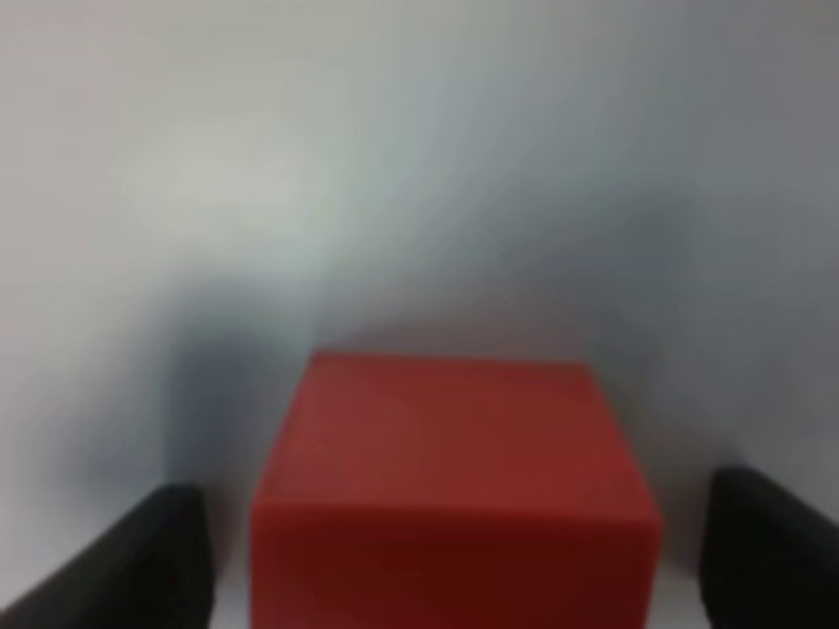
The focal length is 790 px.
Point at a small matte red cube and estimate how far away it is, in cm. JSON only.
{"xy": [452, 486], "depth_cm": 8.3}
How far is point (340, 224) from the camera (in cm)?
10.4
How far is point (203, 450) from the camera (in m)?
0.113
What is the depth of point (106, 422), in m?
0.112
